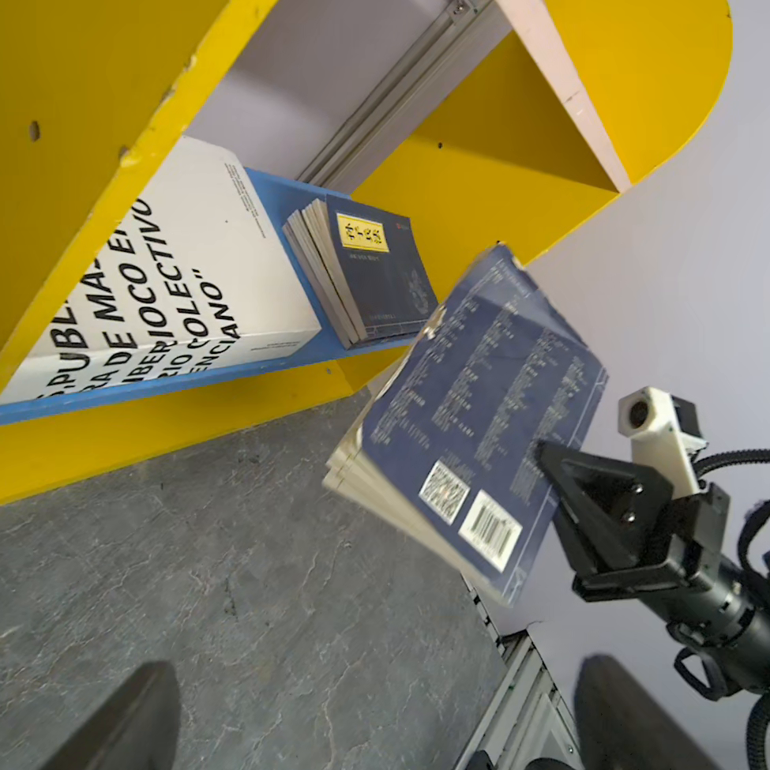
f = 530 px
> A list of the two items meant to run from left to right was accidentally written right to left. Which item heads that mistaken list, the white book at <187, 299> or the navy book at <497, 385>?
The navy book
> Split the photo with one vertical cut so the navy book at <497, 385> and the white book at <187, 299> land in different parts: is the white book at <187, 299> in the right or left part?
Left
